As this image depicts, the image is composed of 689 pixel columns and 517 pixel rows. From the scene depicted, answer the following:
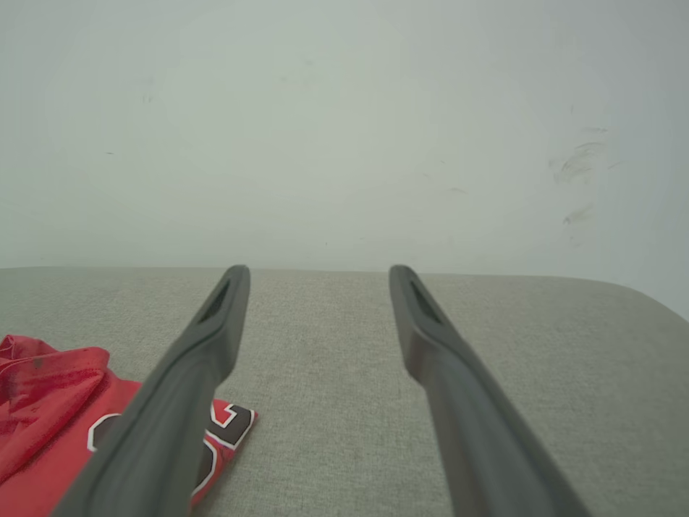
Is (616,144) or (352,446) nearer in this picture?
(352,446)

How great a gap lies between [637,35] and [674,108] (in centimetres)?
12.7

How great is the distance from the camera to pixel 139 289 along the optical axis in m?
0.453

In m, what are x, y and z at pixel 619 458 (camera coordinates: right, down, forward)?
(0.179, 0.130, 0.236)

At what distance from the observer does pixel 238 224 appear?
2.257ft

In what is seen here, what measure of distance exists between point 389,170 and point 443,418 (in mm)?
587

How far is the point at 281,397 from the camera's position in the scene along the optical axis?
0.906 feet

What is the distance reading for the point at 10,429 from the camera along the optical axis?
22.0 centimetres

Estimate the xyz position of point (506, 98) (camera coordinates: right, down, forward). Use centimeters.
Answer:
(25.2, -25.1, 56.7)

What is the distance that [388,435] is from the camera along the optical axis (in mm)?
248

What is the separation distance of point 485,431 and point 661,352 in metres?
0.385

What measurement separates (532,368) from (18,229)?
1.033m

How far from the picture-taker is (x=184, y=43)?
1.878 feet

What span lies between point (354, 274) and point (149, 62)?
519 mm

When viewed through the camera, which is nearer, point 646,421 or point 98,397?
point 98,397

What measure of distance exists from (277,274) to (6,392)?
321 millimetres

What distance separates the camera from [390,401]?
274mm

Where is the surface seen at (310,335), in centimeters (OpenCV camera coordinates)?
(-3.4, 7.6, 34.9)

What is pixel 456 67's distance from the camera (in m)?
0.556

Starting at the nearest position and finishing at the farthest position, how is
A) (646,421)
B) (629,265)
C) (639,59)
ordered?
1. (646,421)
2. (639,59)
3. (629,265)

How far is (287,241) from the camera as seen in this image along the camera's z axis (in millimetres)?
694

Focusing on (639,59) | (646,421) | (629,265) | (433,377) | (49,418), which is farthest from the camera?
(629,265)

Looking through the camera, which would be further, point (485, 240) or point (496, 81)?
point (485, 240)
